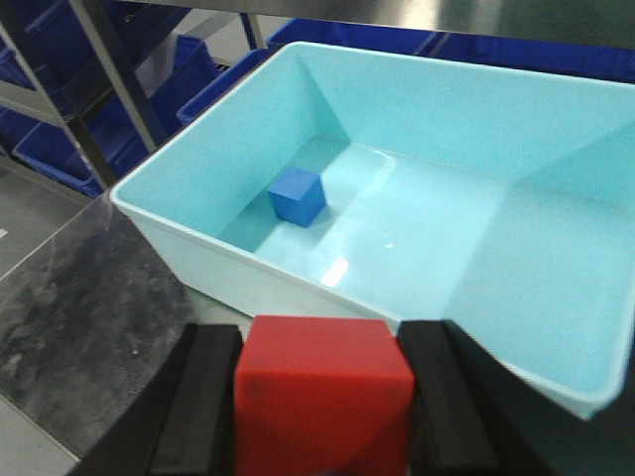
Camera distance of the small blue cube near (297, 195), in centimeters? It's about 40.5 cm away.
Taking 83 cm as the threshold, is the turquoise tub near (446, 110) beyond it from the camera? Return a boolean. False
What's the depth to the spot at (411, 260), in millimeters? The depth is 382 mm.
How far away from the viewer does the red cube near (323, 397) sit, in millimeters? Maybe 89 mm.
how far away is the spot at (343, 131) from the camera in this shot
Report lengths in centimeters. Around 50.1 cm.
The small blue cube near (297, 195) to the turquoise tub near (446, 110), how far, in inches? Estimated: 5.7 in.
